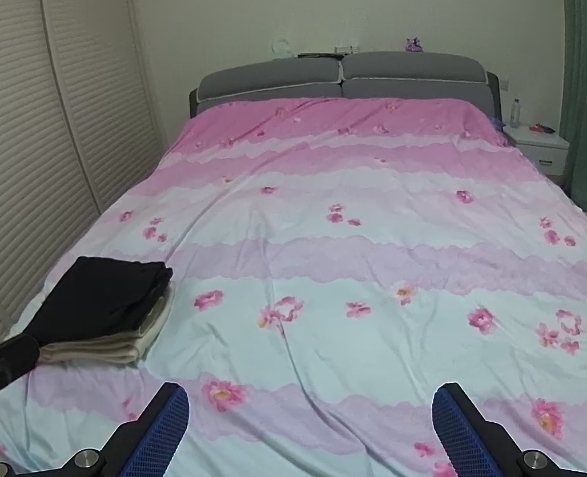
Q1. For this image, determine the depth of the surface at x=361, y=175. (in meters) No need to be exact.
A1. The depth is 1.07 meters.

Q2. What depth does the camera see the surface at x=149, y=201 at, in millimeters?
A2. Estimated at 1194 millimeters.

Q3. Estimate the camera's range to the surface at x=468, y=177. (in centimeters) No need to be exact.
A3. The camera is 100 centimeters from the surface at x=468, y=177.

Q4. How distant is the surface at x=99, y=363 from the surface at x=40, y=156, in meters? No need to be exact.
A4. Just about 1.29 meters.

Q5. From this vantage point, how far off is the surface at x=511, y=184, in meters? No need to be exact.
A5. About 0.94 meters from the camera.

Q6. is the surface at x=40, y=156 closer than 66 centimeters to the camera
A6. No

